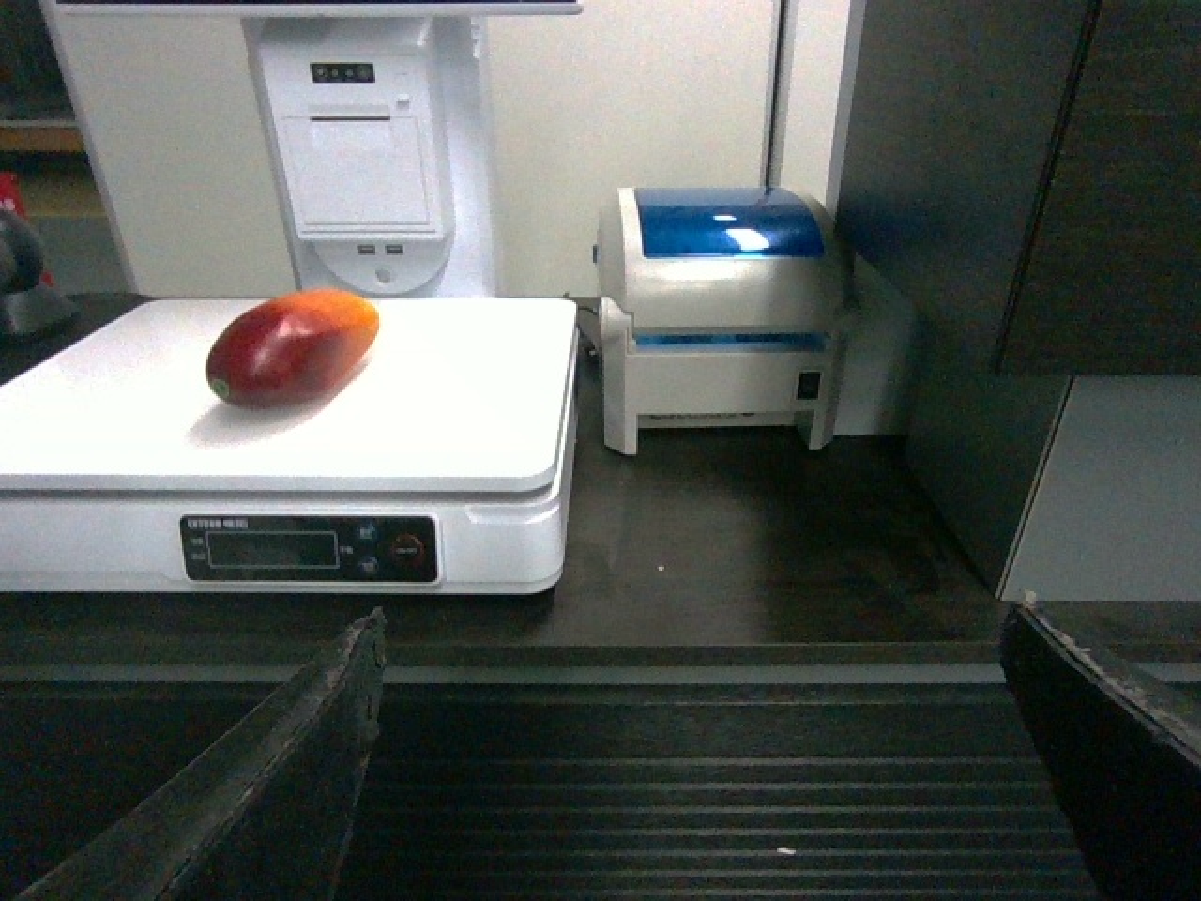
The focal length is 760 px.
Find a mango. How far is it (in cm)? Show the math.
Pixel: (291, 346)
Opposite edges: (209, 353), (372, 345)
Apparent size = sqrt((372 - 209)**2 + (353 - 345)**2) = 163 px
Real size ~ 9.2 cm
Depth = focal length * real size / apparent size = 760 * 9.2 / 163 = 42.9 cm
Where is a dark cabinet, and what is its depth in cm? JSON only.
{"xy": [995, 246], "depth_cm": 29.0}
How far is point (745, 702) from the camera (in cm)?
41.5
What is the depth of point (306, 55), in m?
0.556
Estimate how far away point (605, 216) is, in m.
0.566
